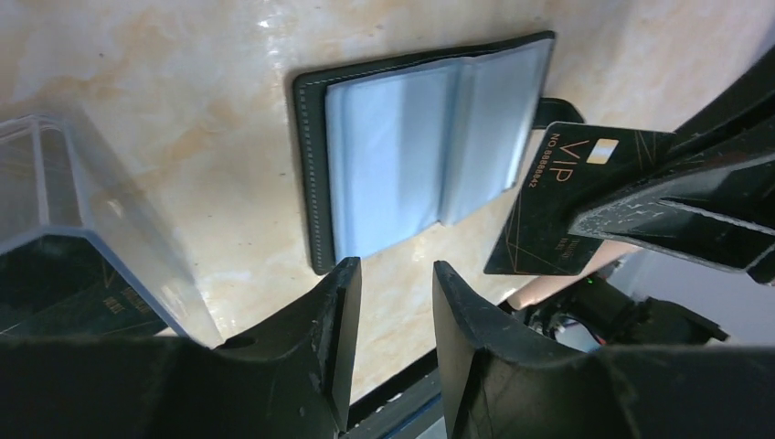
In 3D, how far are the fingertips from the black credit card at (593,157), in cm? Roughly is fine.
roughly 9 centimetres
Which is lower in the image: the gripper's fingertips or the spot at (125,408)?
the spot at (125,408)
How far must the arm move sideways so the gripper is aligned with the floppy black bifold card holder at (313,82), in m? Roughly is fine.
left by 0.03 metres
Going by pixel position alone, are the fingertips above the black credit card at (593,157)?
no
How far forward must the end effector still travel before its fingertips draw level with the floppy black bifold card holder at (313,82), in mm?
roughly 51 millimetres
